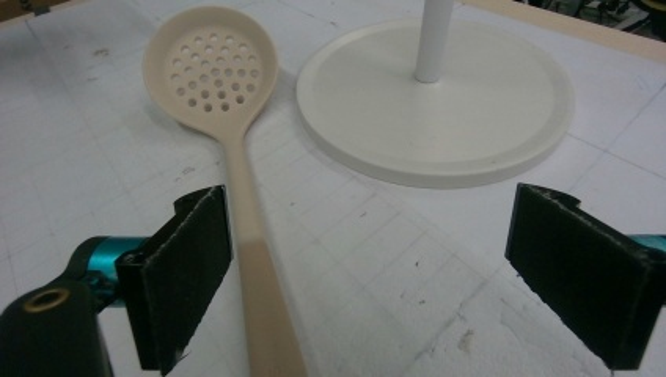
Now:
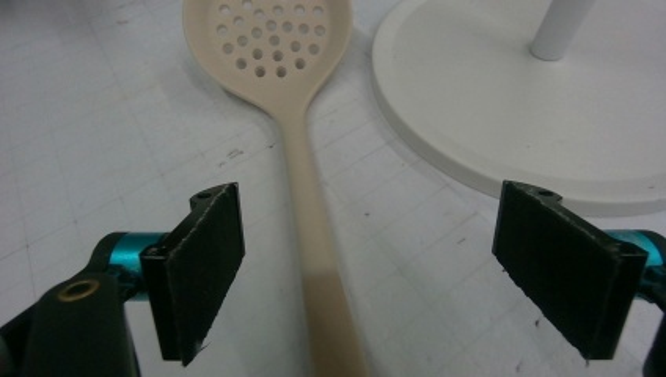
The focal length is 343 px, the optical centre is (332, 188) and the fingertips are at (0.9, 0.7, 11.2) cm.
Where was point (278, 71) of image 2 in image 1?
[223, 106]
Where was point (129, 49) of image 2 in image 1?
[98, 100]
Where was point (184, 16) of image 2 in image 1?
[143, 69]
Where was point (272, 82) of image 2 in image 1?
[217, 115]
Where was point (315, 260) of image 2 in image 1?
[250, 239]
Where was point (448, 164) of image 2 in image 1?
[353, 161]
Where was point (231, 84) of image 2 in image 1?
[184, 117]
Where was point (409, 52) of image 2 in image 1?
[324, 84]
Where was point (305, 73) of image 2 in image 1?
[244, 106]
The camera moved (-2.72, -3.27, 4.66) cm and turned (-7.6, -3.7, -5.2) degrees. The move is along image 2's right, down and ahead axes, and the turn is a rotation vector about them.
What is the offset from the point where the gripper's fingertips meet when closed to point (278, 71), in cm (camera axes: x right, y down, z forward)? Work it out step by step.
Same point in image 1: (223, 106)
Lens distortion: small
With the camera's turn undone = (223, 106) rotated by (7.6, 3.7, 5.2) degrees = (253, 49)
Disparity in x = 253 - 278 = -25 px
Pixels from centre = 253 - 332 = -79 px
Depth = (focal length * move right - pixels from centre * move ahead) / disparity = (343 * (-2.72) - (-79) * 4.66) / (-25) = (-932.96 - (-368.14)) / (-25) = -564.82 / (-25) = 22.6 cm
Right of the camera = (x - centre x) * depth / focal length = (278 - 332) * 22.6 / 343 = -3.6 cm
Down from the camera = (y - centre y) * depth / focal length = (71 - 188) * 22.6 / 343 = -7.7 cm
Offset = (right, down, depth) - fingertips = (-3.6, -7.7, 22.6) - (0.9, 0.7, 11.2) = (-4.5, -8.4, 11.4) cm
Would closing now pinch that exact spot? no
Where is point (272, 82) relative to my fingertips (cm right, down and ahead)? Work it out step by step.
Same point in image 1: (217, 115)
Lens distortion: small
With the camera's turn undone = (217, 115) rotated by (7.6, 3.7, 5.2) degrees = (246, 58)
Disparity in x = 246 - 272 = -26 px
Pixels from centre = 246 - 332 = -86 px
Depth = (focal length * move right - pixels from centre * move ahead) / disparity = (343 * (-2.72) - (-86) * 4.66) / (-26) = (-932.96 - (-400.76)) / (-26) = -532.2 / (-26) = 20.5 cm
Right of the camera = (x - centre x) * depth / focal length = (272 - 332) * 20.5 / 343 = -3.6 cm
Down from the camera = (y - centre y) * depth / focal length = (82 - 188) * 20.5 / 343 = -6.3 cm
Offset = (right, down, depth) - fingertips = (-3.6, -6.3, 20.5) - (0.9, 0.7, 11.2) = (-4.5, -7.0, 9.3) cm
Would closing now pinch that exact spot? no
